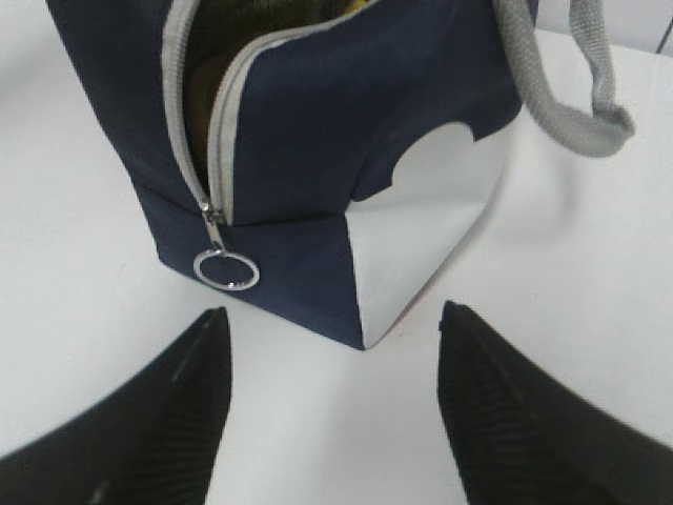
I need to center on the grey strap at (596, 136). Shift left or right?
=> right
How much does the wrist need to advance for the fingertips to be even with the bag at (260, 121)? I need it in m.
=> ~0.064 meters
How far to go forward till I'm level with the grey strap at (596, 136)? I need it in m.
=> ~0.098 meters
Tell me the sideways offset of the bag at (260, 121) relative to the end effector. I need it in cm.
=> left 2.2 centimeters
